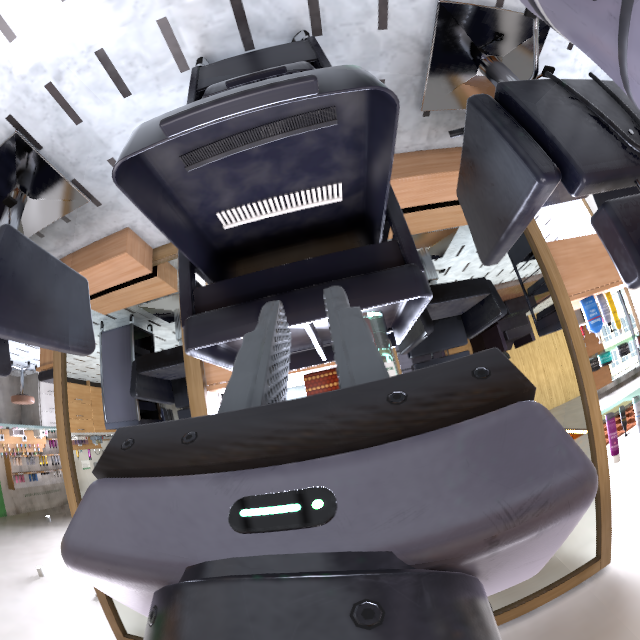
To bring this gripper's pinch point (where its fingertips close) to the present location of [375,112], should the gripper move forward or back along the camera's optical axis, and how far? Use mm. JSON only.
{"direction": "forward", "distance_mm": 112}

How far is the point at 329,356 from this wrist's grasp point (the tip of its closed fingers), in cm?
58.2

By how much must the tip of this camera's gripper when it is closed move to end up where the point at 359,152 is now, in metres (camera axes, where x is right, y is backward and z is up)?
(0.060, -0.195, 0.217)

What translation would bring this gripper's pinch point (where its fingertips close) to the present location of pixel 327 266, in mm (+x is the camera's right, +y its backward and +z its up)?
(18, -252, 70)

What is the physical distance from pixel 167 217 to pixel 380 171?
0.909 ft

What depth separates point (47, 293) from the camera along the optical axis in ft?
2.360

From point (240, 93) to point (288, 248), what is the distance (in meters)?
0.371

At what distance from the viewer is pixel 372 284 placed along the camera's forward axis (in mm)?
413

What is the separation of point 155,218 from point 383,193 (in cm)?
28.9

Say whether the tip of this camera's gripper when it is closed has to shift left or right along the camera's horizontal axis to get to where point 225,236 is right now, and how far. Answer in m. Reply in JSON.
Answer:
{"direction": "left", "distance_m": 0.149}

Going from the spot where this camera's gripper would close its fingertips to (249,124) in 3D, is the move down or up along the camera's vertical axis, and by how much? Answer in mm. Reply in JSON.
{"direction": "up", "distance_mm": 212}

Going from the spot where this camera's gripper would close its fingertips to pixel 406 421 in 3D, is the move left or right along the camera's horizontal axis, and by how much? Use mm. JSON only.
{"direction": "right", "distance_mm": 25}

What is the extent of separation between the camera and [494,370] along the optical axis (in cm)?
6.6

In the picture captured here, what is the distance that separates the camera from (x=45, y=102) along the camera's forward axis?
584 mm

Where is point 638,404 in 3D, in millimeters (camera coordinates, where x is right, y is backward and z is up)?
(1874, -1161, -497)

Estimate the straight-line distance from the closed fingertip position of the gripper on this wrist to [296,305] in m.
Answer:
0.231

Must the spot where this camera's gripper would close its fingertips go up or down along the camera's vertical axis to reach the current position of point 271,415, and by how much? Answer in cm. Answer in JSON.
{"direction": "down", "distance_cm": 2.7}

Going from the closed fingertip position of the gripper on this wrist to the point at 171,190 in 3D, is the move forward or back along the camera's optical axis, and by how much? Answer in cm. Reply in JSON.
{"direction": "forward", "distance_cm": 18.0}

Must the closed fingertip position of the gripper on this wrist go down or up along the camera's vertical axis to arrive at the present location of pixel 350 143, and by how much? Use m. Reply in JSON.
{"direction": "up", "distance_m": 0.220}

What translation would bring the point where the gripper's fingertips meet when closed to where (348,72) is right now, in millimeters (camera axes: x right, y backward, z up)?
(35, -52, 229)
